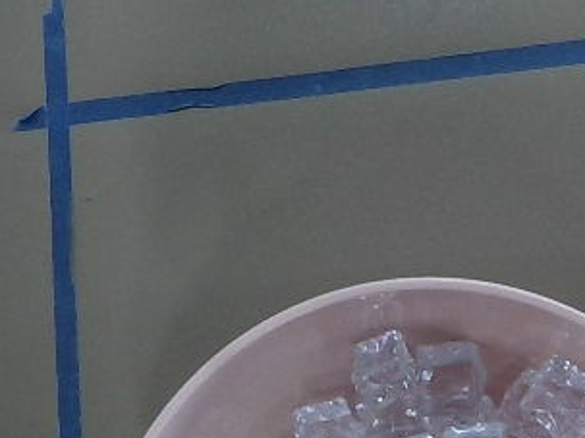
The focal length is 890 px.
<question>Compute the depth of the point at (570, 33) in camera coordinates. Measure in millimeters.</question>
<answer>358 millimeters</answer>
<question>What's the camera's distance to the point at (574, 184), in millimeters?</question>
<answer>353 millimeters</answer>
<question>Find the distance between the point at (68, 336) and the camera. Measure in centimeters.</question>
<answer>38.8 centimeters</answer>
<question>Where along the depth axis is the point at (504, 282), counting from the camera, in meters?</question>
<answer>0.355 meters</answer>
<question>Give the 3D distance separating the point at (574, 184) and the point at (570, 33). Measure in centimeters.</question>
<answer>6.3 centimeters</answer>
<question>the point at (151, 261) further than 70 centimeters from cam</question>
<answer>no</answer>
